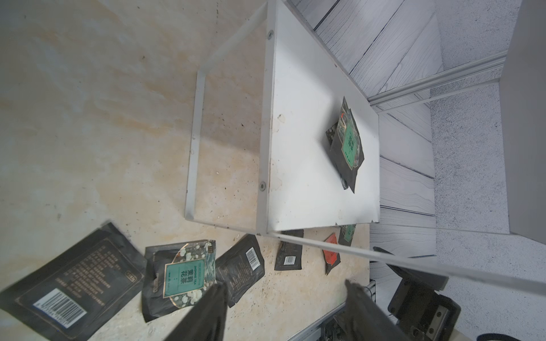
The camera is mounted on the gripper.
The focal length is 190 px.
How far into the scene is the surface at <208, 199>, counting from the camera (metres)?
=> 0.285 metres
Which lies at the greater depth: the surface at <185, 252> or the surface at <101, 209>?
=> the surface at <185, 252>
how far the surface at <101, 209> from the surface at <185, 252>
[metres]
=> 0.104 metres
